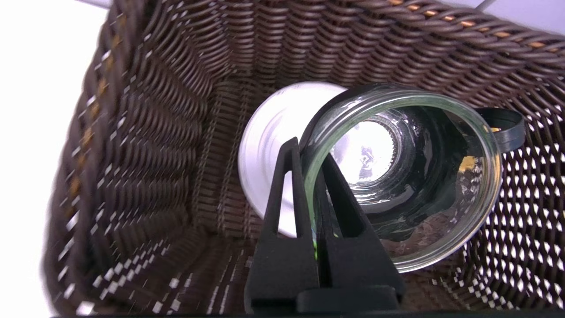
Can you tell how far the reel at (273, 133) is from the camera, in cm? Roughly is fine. 20 centimetres.
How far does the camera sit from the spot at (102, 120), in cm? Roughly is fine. 13 centimetres.
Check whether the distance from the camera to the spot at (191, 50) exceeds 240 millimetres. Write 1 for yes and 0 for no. 0
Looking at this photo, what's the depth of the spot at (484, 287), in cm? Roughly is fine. 21 centimetres.
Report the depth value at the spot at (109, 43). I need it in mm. 136 millimetres.
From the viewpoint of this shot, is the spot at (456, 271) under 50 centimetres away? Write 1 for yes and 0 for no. 1
